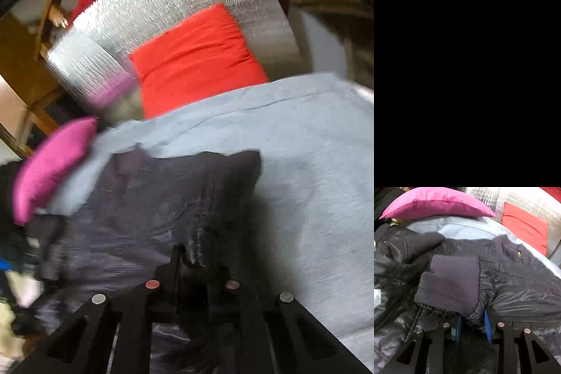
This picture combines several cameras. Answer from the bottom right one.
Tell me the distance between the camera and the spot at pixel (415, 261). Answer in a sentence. The scene depth at the spot at pixel (415, 261) is 152mm.
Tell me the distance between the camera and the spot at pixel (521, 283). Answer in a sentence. The scene depth at the spot at pixel (521, 283) is 165mm.
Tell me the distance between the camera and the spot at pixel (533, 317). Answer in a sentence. The scene depth at the spot at pixel (533, 317) is 114mm.
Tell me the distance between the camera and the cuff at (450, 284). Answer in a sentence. The scene depth at the cuff at (450, 284) is 117mm.
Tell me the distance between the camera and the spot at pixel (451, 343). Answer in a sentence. The scene depth at the spot at pixel (451, 343) is 59mm.
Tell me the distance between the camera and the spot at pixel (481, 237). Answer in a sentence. The scene depth at the spot at pixel (481, 237) is 302mm.
